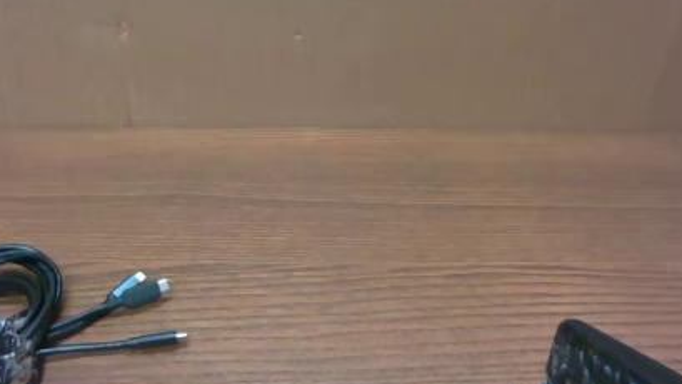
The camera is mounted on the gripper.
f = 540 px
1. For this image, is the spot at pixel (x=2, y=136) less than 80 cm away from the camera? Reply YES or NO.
YES
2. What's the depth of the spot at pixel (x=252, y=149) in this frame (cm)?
58.0 cm
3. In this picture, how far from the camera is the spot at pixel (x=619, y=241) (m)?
0.469 m
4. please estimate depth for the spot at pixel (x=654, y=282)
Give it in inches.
16.7 in
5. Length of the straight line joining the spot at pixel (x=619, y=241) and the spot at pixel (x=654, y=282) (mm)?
52 mm
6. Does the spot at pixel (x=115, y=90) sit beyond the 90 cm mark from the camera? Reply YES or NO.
NO
